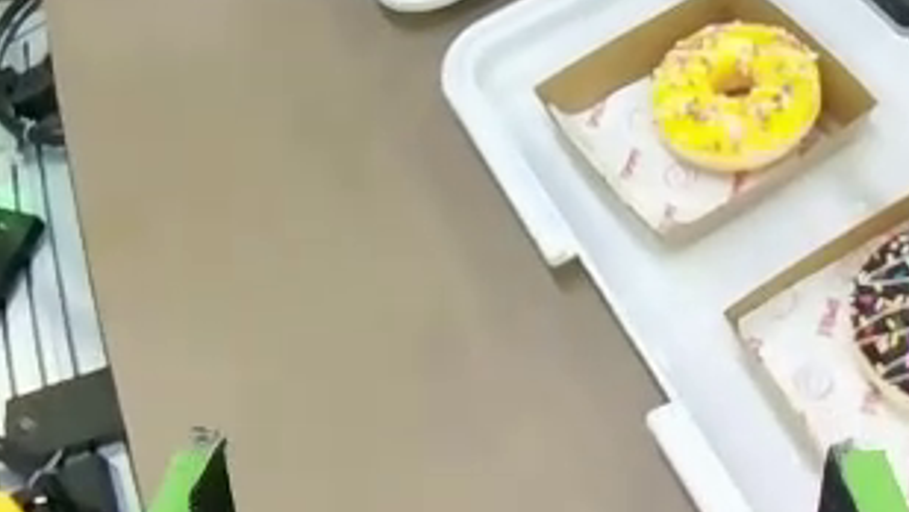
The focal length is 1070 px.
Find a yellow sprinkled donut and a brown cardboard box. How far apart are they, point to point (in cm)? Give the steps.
Yellow sprinkled donut: pixel (736, 92), depth ≈ 57.9 cm
Brown cardboard box: pixel (683, 201), depth ≈ 55.9 cm
Offset across the image ≈ 6.9 cm
Depth offset = 57.9 - 55.9 = 2.0 cm
Distance = √(offset across the image² + depth offset²) = √(6.9² + 2.0²) = 7.2 cm
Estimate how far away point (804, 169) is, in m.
0.549
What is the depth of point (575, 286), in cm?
55.1
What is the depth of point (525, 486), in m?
0.493
